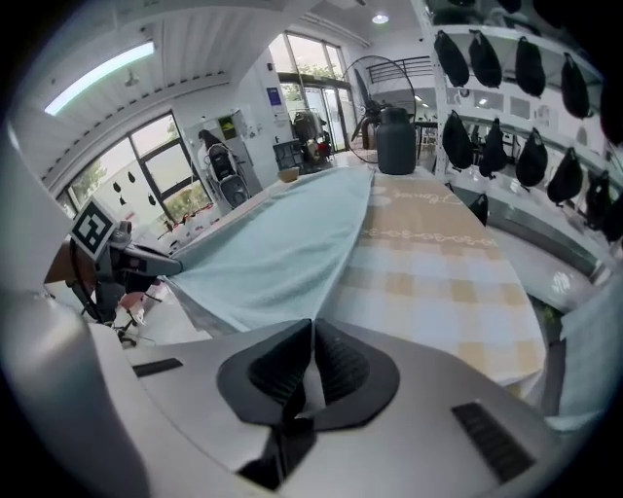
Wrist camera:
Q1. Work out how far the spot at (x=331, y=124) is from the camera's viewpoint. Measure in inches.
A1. About 162.8 inches.

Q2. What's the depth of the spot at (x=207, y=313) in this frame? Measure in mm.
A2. Its depth is about 149 millimeters.

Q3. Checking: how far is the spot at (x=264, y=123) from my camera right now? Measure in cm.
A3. I'd say 257.8 centimeters.

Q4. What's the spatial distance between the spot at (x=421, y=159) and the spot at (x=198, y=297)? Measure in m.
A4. 4.045 meters

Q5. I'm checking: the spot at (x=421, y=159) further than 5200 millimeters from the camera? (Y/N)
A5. N

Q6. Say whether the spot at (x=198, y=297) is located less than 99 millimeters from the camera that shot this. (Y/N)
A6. N

